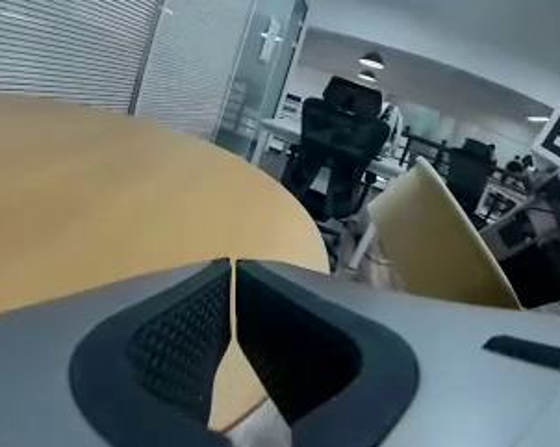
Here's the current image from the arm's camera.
point (345, 114) distance from viewpoint: 1.6 m
lens-to-point (293, 138) distance: 1.9 m
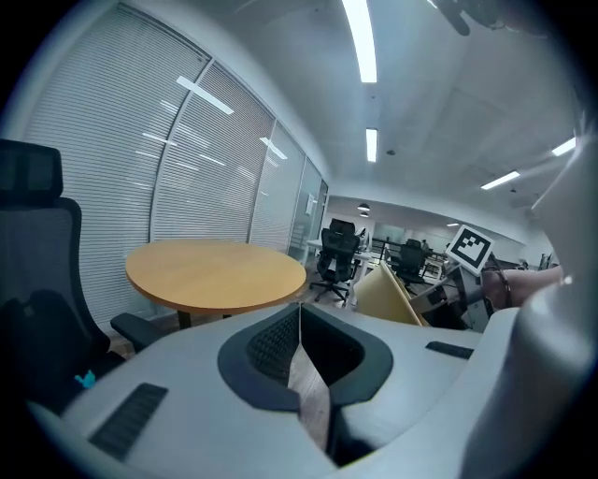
point (269, 254) distance from viewpoint: 1.1 m
lens-to-point (351, 111) distance: 2.1 m
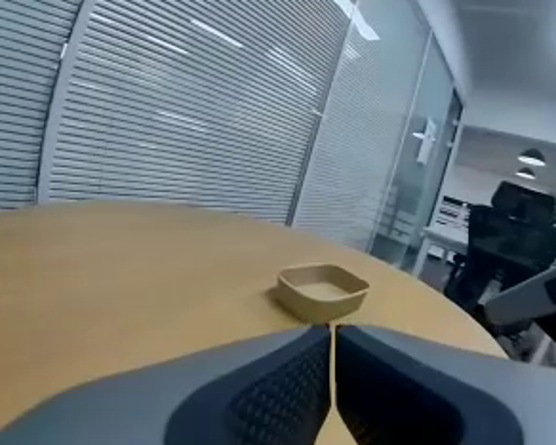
point (77, 141) distance from viewpoint: 0.8 m
lens-to-point (343, 18) distance: 1.3 m
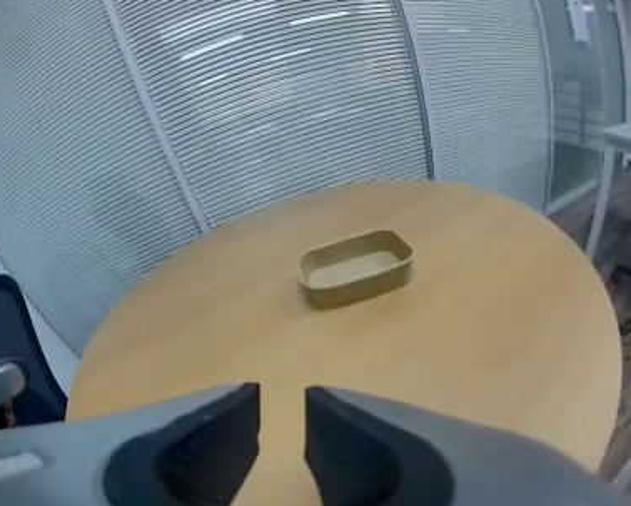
point (292, 386) distance from viewpoint: 0.3 m
lens-to-point (471, 169) distance: 1.3 m
